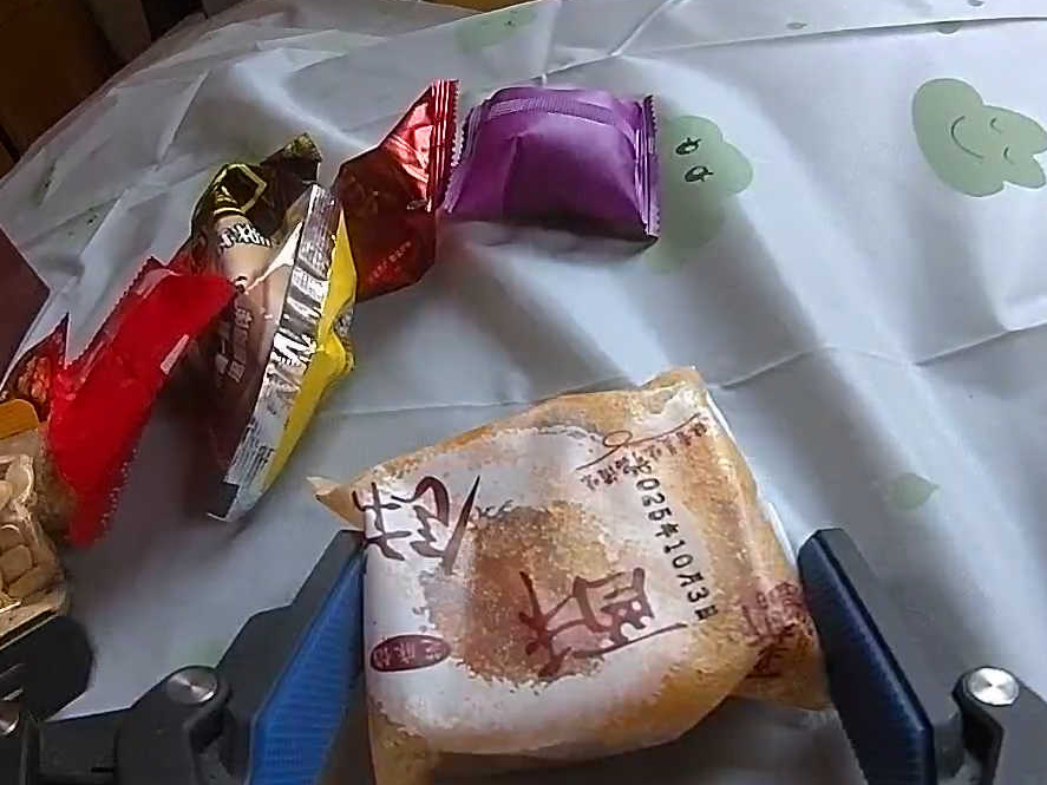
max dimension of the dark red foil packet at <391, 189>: 0.052 metres
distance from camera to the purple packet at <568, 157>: 0.192 metres
